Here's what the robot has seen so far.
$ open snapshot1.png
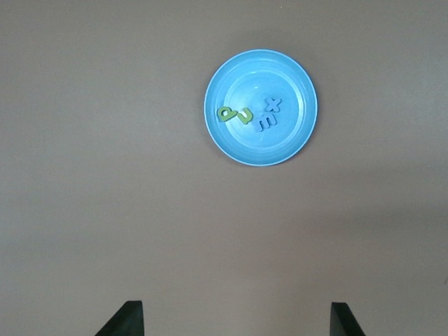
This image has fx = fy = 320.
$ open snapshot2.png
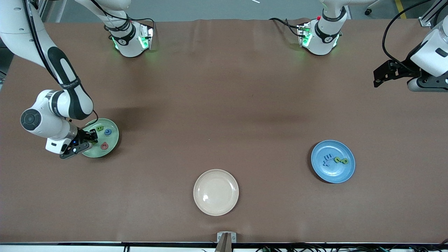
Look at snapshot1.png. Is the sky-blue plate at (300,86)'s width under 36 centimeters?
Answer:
Yes
